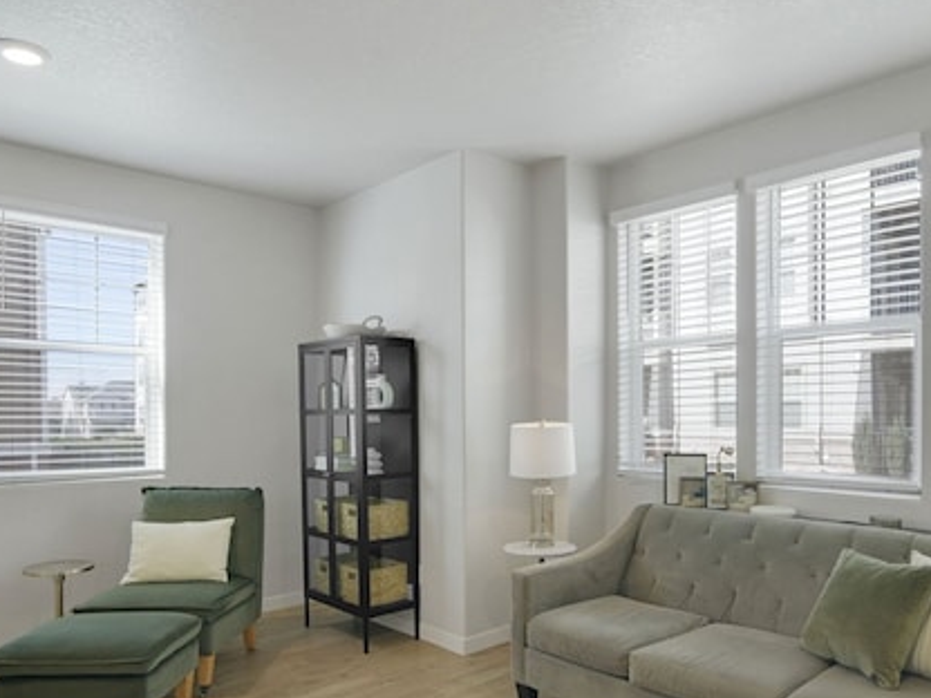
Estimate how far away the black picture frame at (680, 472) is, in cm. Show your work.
Endpoints: (677, 452), (677, 505)
True size ≈ 27.9 cm
Size in pixels = 505 - 452 = 53 px
Focal length ≈ 720 px
Depth = focal length · true size / size in pixels = 720 · 27.9 / 53 = 379.0 cm
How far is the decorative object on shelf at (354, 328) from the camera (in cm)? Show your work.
Endpoints: (322, 330), (385, 323)
True size ≈ 38.5 cm
Size in pixels = √((385 - 322)² + (330 - 323)²) = 63 px
Depth = focal length · true size / size in pixels = 720 · 38.5 / 63 = 440.0 cm
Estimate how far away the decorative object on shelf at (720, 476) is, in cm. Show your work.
Endpoints: (723, 443), (723, 509)
True size ≈ 33.6 cm
Size in pixels = 509 - 443 = 66 px
Depth = focal length · true size / size in pixels = 720 · 33.6 / 66 = 366.5 cm
